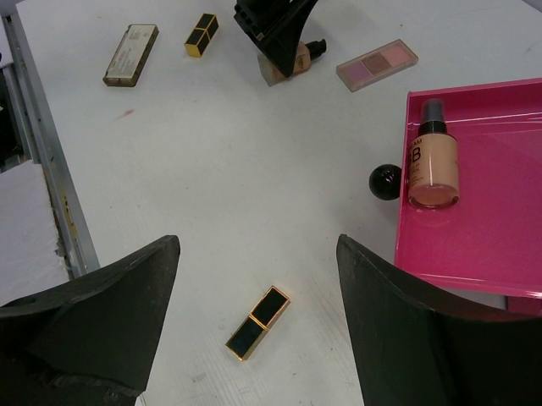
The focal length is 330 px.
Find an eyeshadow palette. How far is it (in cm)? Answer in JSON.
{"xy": [366, 69], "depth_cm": 46.2}
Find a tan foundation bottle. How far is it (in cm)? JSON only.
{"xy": [434, 175], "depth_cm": 24.6}
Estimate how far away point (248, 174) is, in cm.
42.2
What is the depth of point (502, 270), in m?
0.232
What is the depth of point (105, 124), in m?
0.487
